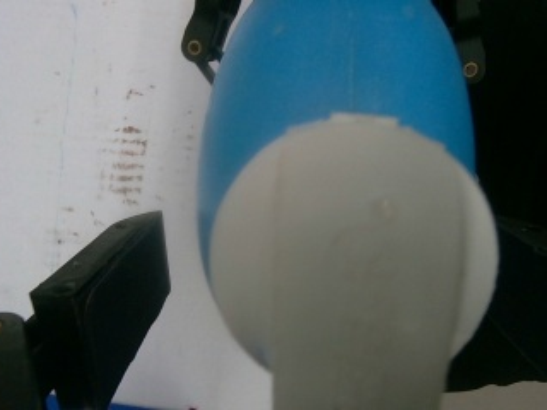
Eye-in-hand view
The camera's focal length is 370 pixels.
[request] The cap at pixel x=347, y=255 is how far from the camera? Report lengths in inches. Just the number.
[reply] 1.9
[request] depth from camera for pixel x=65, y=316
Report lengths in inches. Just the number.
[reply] 2.9
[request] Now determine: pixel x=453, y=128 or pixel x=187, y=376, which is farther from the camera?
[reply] pixel x=187, y=376
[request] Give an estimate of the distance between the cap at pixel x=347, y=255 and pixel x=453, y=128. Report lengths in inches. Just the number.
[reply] 2.0
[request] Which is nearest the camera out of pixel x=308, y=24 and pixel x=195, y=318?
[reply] pixel x=308, y=24
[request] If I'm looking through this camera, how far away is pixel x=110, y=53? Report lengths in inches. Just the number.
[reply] 13.4
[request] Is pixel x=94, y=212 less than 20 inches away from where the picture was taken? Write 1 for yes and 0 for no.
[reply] 1
